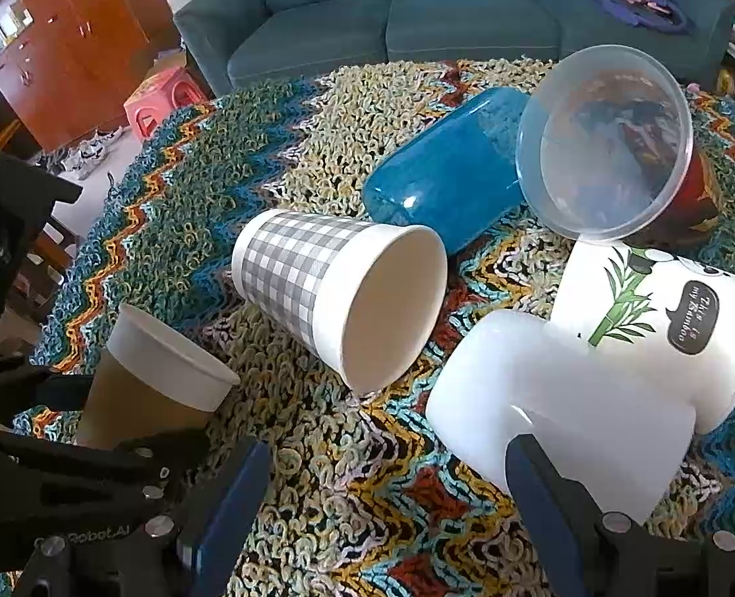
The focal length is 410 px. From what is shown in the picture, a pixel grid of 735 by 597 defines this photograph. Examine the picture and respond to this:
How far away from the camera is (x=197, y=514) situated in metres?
0.08

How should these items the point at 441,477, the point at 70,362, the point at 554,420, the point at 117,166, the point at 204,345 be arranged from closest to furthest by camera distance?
1. the point at 554,420
2. the point at 441,477
3. the point at 204,345
4. the point at 70,362
5. the point at 117,166

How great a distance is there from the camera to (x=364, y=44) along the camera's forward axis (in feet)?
3.91

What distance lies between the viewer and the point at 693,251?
0.20 metres

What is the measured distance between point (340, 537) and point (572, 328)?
13.4cm

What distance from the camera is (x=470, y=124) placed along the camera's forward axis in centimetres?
20.0

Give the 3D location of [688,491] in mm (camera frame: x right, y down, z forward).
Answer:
(150, 87, 130)

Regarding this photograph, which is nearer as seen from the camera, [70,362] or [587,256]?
[587,256]

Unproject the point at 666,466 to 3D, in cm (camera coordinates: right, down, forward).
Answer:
(9.3, 5.0, 9.3)

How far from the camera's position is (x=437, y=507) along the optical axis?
6.12 inches

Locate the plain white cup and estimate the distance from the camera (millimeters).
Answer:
(555, 397), 121 millimeters

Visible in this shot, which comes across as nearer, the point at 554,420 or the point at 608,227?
the point at 554,420

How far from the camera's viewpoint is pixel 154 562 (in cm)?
6.0

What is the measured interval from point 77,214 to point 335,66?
151.6 centimetres

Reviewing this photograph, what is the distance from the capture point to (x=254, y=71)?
1.29m

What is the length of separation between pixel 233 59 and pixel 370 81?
128.9cm

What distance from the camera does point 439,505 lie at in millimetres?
156

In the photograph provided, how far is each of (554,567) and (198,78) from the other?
2108mm
